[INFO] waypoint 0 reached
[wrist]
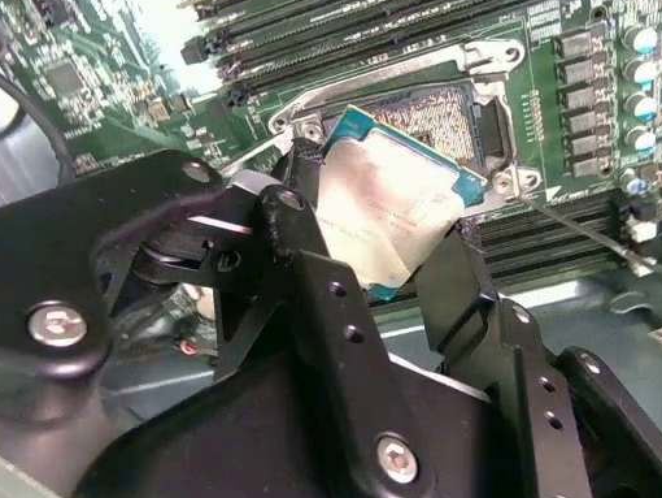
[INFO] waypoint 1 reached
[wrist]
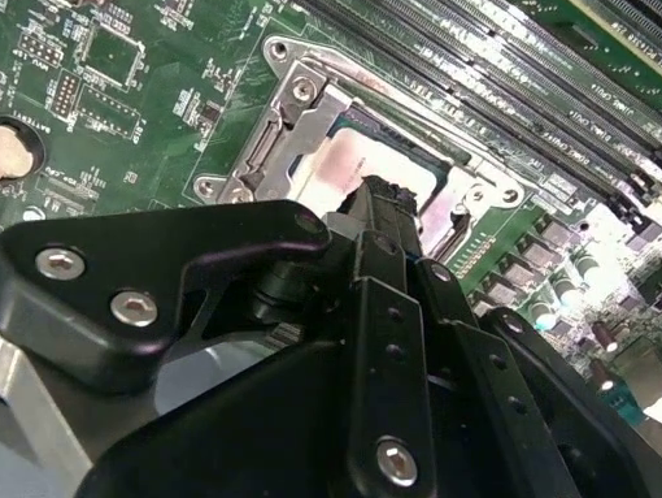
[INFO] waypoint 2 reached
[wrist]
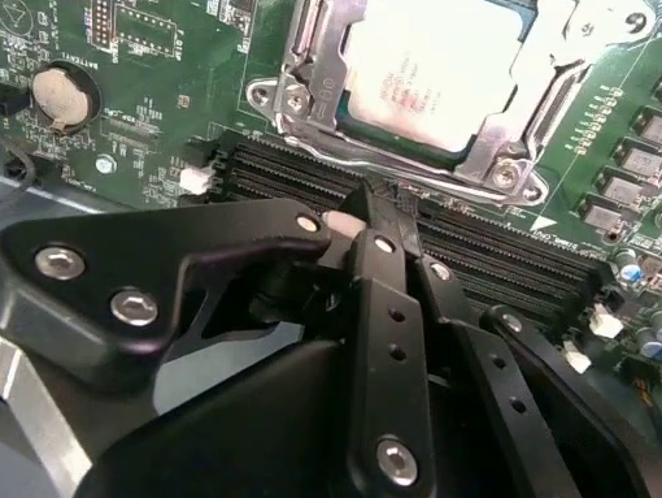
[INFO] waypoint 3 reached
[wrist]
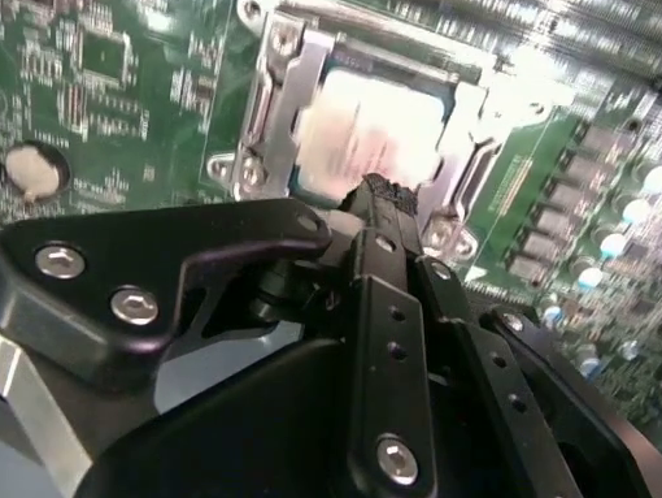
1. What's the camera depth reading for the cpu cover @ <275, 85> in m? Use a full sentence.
The camera sees the cpu cover @ <275, 85> at a depth of 0.163 m.
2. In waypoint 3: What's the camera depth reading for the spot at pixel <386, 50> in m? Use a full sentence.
The distance between the camera and the spot at pixel <386, 50> comes out to 0.155 m.
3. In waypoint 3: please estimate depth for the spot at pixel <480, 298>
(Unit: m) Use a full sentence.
The z-distance from the camera to the spot at pixel <480, 298> is 0.201 m.
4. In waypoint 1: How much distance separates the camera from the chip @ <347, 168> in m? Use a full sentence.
Looking through the camera, the chip @ <347, 168> is about 0.172 m away.
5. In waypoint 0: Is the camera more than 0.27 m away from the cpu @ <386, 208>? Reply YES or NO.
NO
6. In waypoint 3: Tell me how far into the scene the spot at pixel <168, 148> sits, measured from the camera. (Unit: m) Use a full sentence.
The photo places the spot at pixel <168, 148> at a depth of 0.184 m.
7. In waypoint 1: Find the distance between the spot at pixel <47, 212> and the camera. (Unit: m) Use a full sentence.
The depth at the spot at pixel <47, 212> is 0.197 m.
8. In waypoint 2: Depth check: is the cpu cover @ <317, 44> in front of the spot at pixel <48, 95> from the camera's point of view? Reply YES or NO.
YES
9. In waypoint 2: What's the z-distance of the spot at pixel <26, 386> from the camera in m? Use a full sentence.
The distance between the camera and the spot at pixel <26, 386> comes out to 0.068 m.
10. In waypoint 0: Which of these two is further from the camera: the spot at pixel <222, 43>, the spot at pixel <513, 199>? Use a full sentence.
When the spot at pixel <222, 43> and the spot at pixel <513, 199> are compared by camera distance, the farther is the spot at pixel <513, 199>.
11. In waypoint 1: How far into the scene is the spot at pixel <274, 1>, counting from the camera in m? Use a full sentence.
The spot at pixel <274, 1> has a depth from the camera of 0.153 m.
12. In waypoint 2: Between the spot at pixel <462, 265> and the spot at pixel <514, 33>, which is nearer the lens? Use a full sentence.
Depth-wise, of the spot at pixel <514, 33> and the spot at pixel <462, 265>, the nearer is the spot at pixel <514, 33>.
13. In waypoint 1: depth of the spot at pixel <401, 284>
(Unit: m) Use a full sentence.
The distance between the lens and the spot at pixel <401, 284> is 0.110 m.
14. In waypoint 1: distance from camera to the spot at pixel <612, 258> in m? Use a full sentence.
The distance between the lens and the spot at pixel <612, 258> is 0.194 m.
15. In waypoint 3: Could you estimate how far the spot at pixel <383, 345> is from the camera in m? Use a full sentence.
Measured from the camera, the spot at pixel <383, 345> is 0.082 m away.
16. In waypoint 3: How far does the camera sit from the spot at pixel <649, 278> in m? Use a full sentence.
The distance between the camera and the spot at pixel <649, 278> comes out to 0.189 m.
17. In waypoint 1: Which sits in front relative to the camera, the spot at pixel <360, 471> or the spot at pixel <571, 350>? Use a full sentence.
Of the spot at pixel <360, 471> and the spot at pixel <571, 350>, the lower depth value goes to the spot at pixel <360, 471>.
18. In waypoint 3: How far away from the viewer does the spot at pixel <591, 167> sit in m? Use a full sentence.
The distance from the camera to the spot at pixel <591, 167> is 0.163 m.
